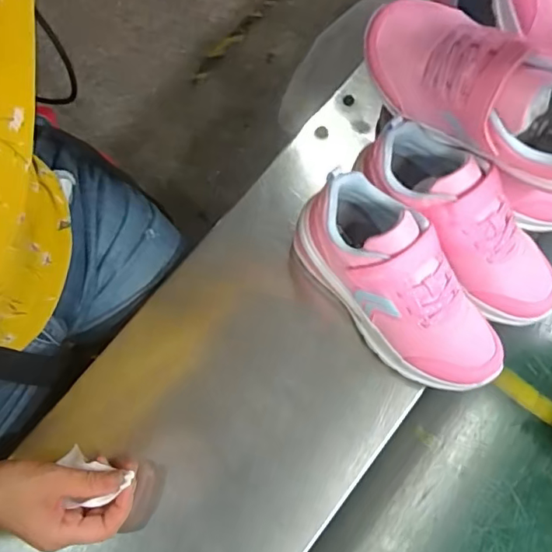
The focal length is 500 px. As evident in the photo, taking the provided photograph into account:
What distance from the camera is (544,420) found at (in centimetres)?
51.4

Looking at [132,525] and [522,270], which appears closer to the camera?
[132,525]

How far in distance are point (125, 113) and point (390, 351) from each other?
130.1cm

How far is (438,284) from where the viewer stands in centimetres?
44.0

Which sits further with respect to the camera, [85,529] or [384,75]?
[384,75]

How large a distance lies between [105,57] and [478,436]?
1.51 metres

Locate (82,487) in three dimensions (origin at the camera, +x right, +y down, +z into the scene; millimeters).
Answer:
(-159, 176, 388)

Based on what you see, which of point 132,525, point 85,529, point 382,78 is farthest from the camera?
point 382,78

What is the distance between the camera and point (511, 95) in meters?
0.40

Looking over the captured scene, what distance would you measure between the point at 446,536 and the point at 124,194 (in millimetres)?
485

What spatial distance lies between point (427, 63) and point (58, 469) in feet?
1.49

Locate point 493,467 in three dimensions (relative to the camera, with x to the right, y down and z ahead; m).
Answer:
(0.220, 0.197, 0.495)

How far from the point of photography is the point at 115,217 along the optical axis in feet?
1.78

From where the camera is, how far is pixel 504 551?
46.5cm

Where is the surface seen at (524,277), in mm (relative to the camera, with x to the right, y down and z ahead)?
(229, 6, 478)

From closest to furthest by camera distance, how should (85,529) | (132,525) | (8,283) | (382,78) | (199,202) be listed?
(8,283) → (85,529) → (132,525) → (382,78) → (199,202)

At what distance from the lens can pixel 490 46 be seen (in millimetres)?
413

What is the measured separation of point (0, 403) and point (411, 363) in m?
0.42

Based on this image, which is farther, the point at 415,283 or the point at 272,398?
the point at 272,398

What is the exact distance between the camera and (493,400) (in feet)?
1.68

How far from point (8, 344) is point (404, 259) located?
35.8 centimetres

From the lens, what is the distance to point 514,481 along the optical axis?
0.49m

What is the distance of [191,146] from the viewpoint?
58.40 inches
